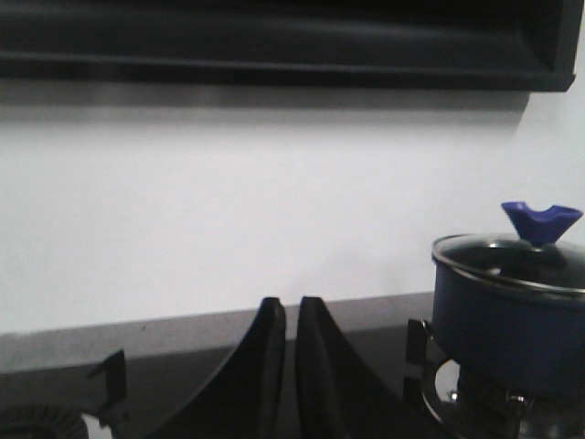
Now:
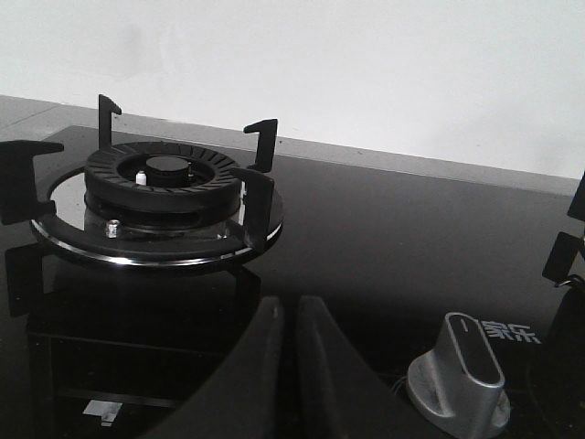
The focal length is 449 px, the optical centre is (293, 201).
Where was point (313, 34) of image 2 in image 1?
[157, 222]
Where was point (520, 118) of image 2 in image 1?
[359, 254]
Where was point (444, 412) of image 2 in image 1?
out of view
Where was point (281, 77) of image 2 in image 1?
[134, 265]
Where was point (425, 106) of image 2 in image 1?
[277, 261]
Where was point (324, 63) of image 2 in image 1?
[174, 244]
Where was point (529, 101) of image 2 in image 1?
[362, 238]
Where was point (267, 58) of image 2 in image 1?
[115, 252]
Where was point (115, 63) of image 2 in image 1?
out of view
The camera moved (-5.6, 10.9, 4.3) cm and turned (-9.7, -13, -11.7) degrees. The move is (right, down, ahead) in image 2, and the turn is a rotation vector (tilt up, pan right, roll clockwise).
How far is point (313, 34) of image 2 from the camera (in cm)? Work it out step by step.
Match in image 1: (157, 222)
Lens distortion: small
With the camera's turn undone = (157, 222) rotated by (9.7, 13, 11.7) degrees = (268, 130)
Shift in y = 130 - 34 = 96 px
Pixels from centre = 130 - 201 = -71 px
Depth = (focal length * move down - pixels from centre * move ahead) / shift = (449 * 10.9 - (-71) * 4.3) / 96 = (4894.1 - (-305.3)) / 96 = 5199.4 / 96 = 54.2 cm
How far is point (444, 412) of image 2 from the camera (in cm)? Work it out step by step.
Match in image 1: out of view, so can't triangulate
Depth ~ 18.4 cm
